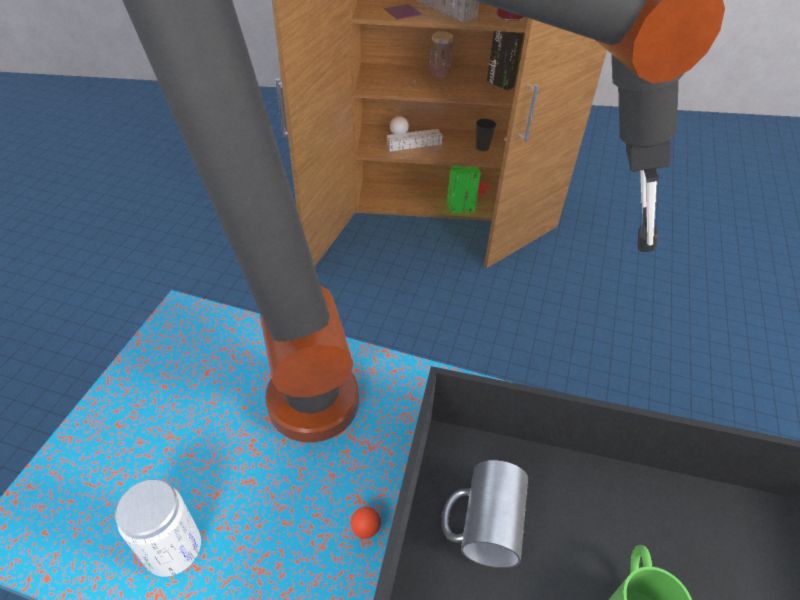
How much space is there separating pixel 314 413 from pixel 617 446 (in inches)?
17.00

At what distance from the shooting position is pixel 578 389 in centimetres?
172.0

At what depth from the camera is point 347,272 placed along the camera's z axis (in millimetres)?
2021

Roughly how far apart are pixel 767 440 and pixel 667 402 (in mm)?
982

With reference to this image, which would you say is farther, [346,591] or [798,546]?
[798,546]

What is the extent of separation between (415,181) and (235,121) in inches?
73.99

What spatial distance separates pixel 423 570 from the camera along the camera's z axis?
2.483 ft

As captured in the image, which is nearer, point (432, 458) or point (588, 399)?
point (588, 399)

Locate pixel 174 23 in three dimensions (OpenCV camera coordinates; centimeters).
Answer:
(-16.9, -20.8, 45.3)

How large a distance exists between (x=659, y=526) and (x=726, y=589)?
0.327 feet

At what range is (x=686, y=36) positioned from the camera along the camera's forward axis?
0.641m

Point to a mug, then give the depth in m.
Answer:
[492, 515], 0.734 m

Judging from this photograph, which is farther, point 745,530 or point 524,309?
point 524,309

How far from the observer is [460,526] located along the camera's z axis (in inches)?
31.37

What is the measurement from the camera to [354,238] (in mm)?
2141

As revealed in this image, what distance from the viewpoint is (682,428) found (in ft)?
2.582

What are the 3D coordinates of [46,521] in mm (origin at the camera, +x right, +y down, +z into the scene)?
(-462, 289, 788)

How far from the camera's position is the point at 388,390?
0.946 meters
